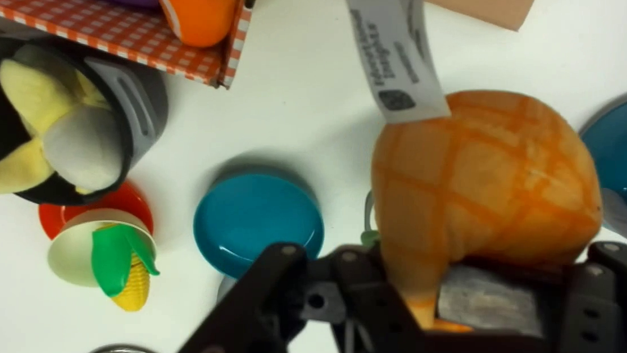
> Is the point at column 216, row 42 nearer the camera than the leafy-topped orange plush toy near column 489, row 177 is?
no
> The point at column 131, row 218 — depth?
around 35.3 centimetres
> Which sits in front relative to the camera, the point at column 504, row 314 or the point at column 134, row 314?
the point at column 504, row 314
